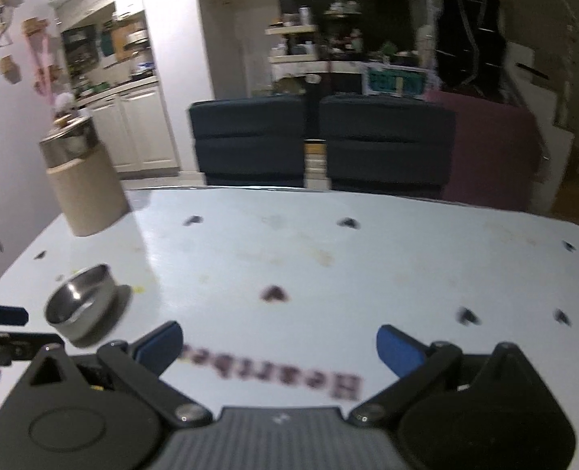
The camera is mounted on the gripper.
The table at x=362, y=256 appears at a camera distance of 386 millimeters.
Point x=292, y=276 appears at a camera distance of 367 millimeters.
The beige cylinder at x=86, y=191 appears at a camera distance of 436 millimeters.
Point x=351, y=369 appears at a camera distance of 260 millimeters.
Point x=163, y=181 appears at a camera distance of 2273 millimeters.
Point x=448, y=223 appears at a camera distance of 432 millimeters.
